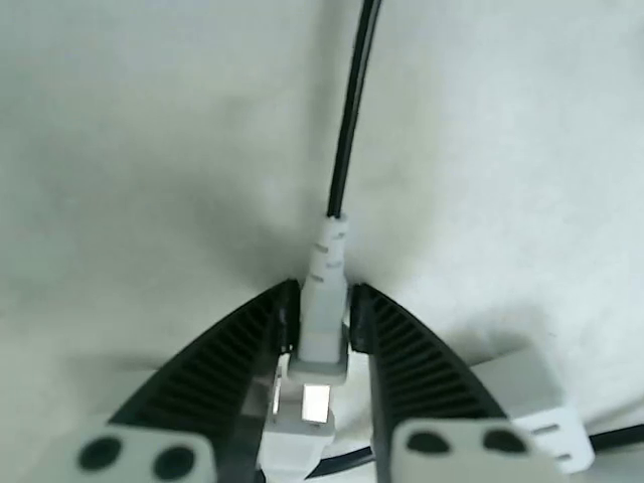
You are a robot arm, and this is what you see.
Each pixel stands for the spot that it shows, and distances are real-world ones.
- dist the point at (x=445, y=411) to the point at (x=177, y=163)?
- Between the point at (x=445, y=411) and the point at (x=177, y=163), the distance is 8.1 centimeters.
- Depth to the point at (x=445, y=411), please.
- The camera is separated from the point at (x=445, y=411) by 8.4 centimeters.
- Which lies at a shorter distance from the camera: the point at (x=179, y=102) or the point at (x=548, y=319)?
- Of the two, the point at (x=179, y=102) and the point at (x=548, y=319), the one nearest the camera is the point at (x=179, y=102).
- How far does the camera sit from the point at (x=429, y=34)?
- The camera sees the point at (x=429, y=34) at a depth of 9.8 centimeters.
- What's the range from the camera to the point at (x=153, y=123)?
- The depth of the point at (x=153, y=123) is 10.8 centimeters.
